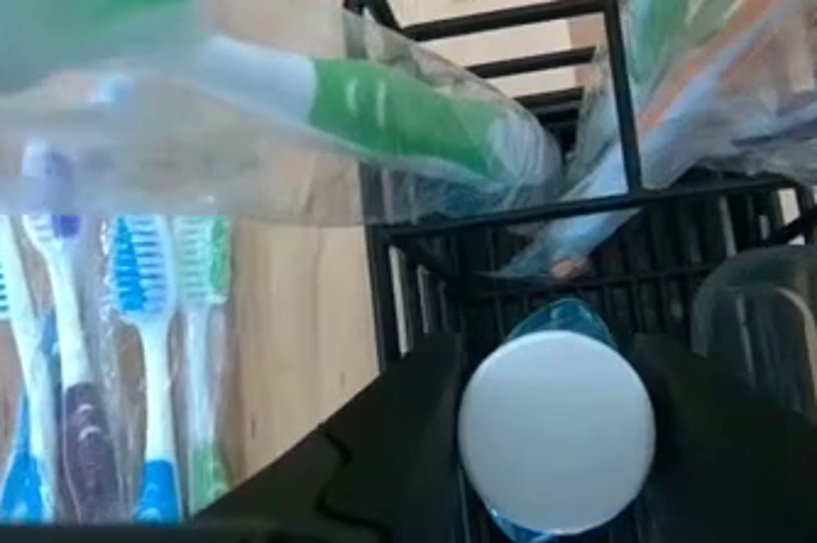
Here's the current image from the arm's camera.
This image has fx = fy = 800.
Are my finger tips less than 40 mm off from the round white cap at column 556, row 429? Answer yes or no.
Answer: yes
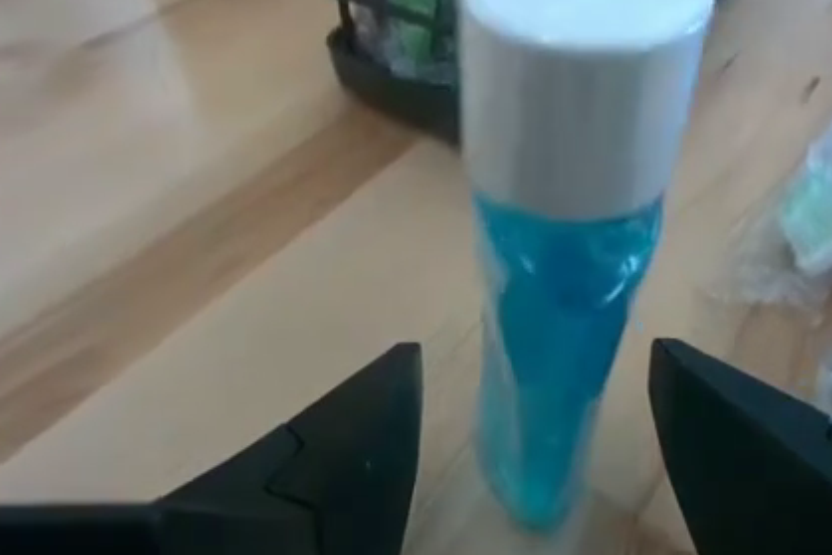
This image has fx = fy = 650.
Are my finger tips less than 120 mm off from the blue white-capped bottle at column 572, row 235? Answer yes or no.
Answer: yes
